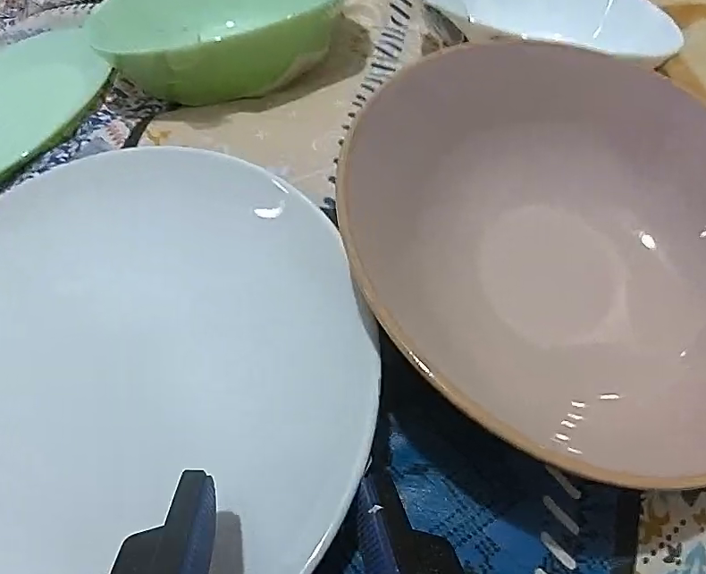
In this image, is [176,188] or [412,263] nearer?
[412,263]

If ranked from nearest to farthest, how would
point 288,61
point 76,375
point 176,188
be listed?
point 76,375 < point 176,188 < point 288,61

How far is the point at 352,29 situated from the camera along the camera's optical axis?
0.30 metres

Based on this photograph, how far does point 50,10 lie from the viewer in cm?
52.5

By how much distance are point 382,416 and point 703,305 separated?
123 millimetres

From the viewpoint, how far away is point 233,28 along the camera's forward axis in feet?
1.02

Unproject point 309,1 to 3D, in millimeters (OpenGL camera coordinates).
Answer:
(-19, 163, -283)

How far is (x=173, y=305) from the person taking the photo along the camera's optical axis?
0.551 feet

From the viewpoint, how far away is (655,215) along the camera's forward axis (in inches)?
7.36

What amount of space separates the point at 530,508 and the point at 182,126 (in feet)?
0.69

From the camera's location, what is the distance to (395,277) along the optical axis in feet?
0.47

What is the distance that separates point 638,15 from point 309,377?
0.907 ft

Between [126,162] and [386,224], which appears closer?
[386,224]

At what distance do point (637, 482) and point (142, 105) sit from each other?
28.0 centimetres

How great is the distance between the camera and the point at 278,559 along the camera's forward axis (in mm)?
111

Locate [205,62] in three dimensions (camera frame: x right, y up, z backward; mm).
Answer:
(-61, 100, -223)

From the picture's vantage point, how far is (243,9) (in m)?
0.31

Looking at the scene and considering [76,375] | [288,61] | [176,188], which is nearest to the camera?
[76,375]

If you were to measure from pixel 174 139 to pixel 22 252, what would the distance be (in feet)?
0.28

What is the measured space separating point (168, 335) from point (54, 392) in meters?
0.04

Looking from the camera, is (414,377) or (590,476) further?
(414,377)

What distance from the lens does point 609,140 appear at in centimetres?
18.8

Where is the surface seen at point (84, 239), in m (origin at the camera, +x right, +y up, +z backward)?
(-0.097, 0.020, -0.184)
